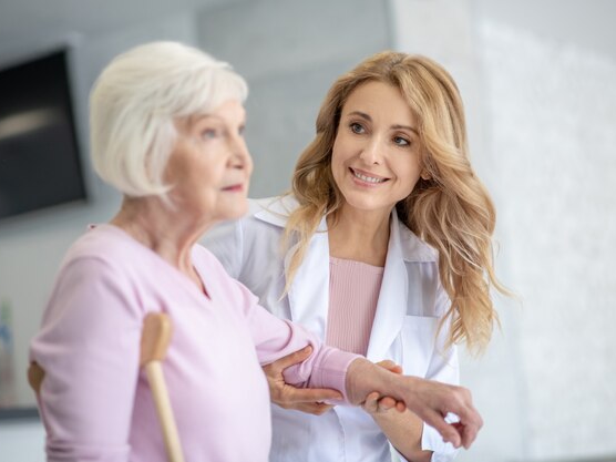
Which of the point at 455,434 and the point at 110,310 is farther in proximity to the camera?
the point at 455,434

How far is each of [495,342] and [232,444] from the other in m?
1.93

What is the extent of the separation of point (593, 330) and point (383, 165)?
243 centimetres

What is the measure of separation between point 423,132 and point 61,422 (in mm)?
709

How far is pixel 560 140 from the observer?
11.2 feet

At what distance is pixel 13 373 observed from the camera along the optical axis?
349 centimetres

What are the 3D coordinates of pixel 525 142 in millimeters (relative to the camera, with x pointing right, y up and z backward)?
(864, 352, -3384)

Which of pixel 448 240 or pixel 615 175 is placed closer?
pixel 448 240

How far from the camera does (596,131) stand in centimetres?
341

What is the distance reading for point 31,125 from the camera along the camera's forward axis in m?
3.41

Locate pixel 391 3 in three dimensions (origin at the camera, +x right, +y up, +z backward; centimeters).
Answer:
(25, 68, -255)

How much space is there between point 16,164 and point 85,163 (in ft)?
1.18

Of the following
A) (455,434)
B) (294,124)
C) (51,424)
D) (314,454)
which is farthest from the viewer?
(294,124)

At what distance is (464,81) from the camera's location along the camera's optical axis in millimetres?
2658

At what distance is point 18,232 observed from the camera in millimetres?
3469

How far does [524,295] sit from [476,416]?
8.28 feet

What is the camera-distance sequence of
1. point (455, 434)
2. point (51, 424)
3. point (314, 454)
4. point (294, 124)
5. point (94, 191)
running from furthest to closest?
point (94, 191) → point (294, 124) → point (314, 454) → point (455, 434) → point (51, 424)

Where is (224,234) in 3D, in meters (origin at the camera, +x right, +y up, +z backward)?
(-0.13, -0.01, -1.31)

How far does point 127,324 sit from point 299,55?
2.08 metres

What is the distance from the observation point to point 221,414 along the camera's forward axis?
795 mm

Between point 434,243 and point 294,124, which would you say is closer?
point 434,243

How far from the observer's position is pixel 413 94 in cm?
125

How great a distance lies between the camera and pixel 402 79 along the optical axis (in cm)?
126
